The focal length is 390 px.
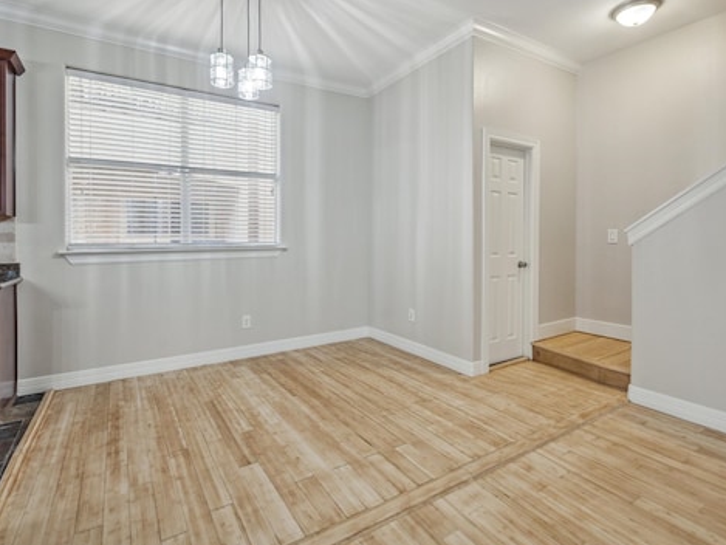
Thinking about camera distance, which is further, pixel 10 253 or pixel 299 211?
pixel 299 211

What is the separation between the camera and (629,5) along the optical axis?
308 centimetres

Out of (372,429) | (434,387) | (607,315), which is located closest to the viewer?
(372,429)

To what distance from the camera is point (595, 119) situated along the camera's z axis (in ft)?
13.7

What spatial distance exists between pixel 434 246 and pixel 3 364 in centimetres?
360

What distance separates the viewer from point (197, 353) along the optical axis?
386 cm

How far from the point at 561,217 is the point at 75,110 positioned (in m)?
4.79

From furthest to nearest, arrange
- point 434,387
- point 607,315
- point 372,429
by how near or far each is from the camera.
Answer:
point 607,315, point 434,387, point 372,429

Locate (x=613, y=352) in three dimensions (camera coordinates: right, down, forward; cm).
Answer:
(234, 74, 372)

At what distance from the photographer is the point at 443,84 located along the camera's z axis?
368 centimetres

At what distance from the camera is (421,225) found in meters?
4.06

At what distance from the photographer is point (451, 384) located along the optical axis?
134 inches

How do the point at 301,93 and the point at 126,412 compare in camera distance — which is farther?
the point at 301,93

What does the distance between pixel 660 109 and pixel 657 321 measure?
2.20 m

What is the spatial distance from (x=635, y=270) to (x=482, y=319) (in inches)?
49.0

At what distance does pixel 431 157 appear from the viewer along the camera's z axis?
388cm

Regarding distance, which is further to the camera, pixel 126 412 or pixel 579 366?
pixel 579 366

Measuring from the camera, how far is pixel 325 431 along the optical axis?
8.60 ft

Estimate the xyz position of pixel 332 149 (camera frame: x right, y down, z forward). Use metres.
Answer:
(-0.37, -1.45, 4.53)

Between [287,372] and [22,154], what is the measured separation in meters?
2.82

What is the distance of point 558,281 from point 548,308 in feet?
1.10

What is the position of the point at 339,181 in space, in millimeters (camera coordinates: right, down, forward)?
(-278, -1088, 4607)

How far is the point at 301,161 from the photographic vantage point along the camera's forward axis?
4340 mm
